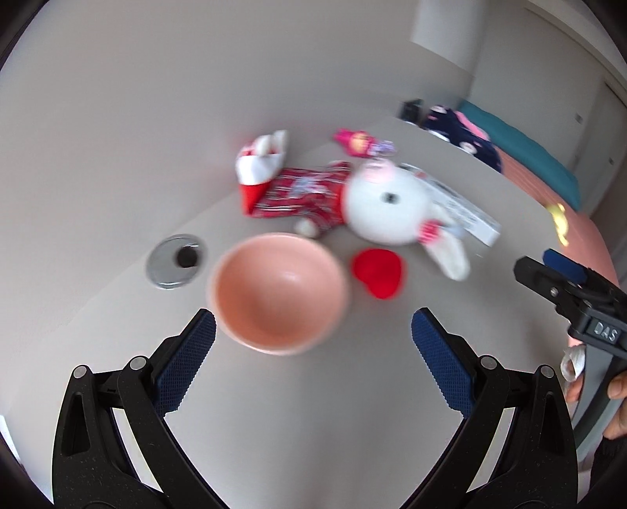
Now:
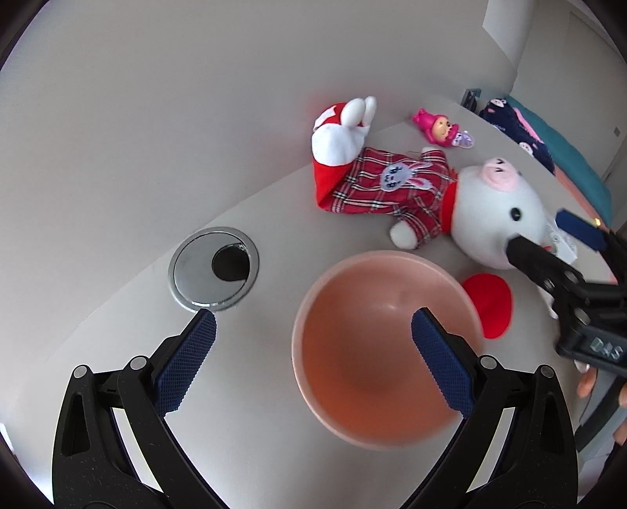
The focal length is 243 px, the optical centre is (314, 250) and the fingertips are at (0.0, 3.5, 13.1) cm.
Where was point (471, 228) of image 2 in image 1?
[357, 215]
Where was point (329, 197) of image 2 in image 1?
[252, 208]
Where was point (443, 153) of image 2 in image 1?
[348, 163]
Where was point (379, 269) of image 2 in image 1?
[271, 245]
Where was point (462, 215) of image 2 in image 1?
[349, 207]
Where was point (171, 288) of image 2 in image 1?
[147, 277]
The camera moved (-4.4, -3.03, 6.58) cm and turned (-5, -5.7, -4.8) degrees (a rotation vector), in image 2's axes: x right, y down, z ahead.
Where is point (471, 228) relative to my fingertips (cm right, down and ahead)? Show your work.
Same point in image 1: (357, 215)
Lens distortion: too large to triangulate
Depth by eye ≈ 13.7 cm
Right of the camera ≈ 10.5 cm
Down from the camera ≈ -1.5 cm
Offset = (right, down, depth) − fingertips = (10.5, -1.5, 13.7) − (0.0, 3.5, 13.1) = (10.5, -5.0, 0.6) cm
Between the fingers? no
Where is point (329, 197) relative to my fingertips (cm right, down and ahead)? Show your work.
Same point in image 1: (252, 208)
Lens distortion: small
Without the rotation = (252, 208) rotated by (5, 5.7, 4.8) degrees = (281, 183)
Disparity in x = 281 − 329 = -48 px
Pixels from centre = 281 − 314 = -33 px
Depth = (focal length × move right − pixels from centre × move ahead) ÷ disparity = (243 × (-4.4) − (-33) × 6.58) ÷ (-48) = (-1069.2 − (-217.14)) ÷ (-48) = -852.06 ÷ (-48) = 17.8 cm
Right of the camera = (x − centre x) × depth ÷ focal length = (329 − 314) × 17.8 ÷ 243 = 1.1 cm
Down from the camera = (y − centre y) × depth ÷ focal length = (197 − 250) × 17.8 ÷ 243 = -3.9 cm
Offset = (right, down, depth) − fingertips = (1.1, -3.9, 17.8) − (0.0, 3.5, 13.1) = (1.1, -7.4, 4.7) cm
Between the fingers? no
